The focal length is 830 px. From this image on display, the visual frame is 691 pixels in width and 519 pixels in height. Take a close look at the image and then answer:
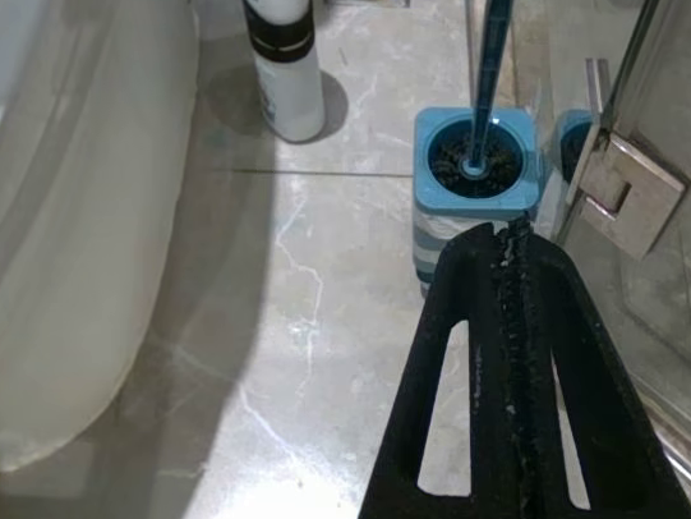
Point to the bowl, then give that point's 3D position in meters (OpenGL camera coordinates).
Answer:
(22, 154), at (-0.162, 0.052, -0.430)

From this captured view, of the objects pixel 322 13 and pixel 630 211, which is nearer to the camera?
pixel 630 211

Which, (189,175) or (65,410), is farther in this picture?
(189,175)

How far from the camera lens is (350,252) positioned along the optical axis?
79.7 cm

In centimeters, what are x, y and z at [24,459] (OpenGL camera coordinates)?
(-26.2, -16.5, -68.9)

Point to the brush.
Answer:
(501,0)

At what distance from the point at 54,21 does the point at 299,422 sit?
15.74 inches

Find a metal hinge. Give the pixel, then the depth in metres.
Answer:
[629,197], 0.476 metres

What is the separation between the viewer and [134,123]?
0.72m

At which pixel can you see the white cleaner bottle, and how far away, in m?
(277, 24), 0.710 m

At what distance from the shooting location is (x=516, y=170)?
2.094 feet

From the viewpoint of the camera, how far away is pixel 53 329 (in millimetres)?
573

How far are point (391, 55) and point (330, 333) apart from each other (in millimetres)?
333

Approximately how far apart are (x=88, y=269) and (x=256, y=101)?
1.037 feet

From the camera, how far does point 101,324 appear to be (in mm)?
660

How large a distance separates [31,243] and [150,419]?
0.28 m

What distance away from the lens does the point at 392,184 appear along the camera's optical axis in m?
0.83

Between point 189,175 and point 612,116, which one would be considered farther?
point 189,175

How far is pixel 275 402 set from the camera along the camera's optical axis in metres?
0.73

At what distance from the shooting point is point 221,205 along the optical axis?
0.82 m

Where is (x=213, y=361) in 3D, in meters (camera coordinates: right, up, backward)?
(-0.117, -0.092, -0.747)
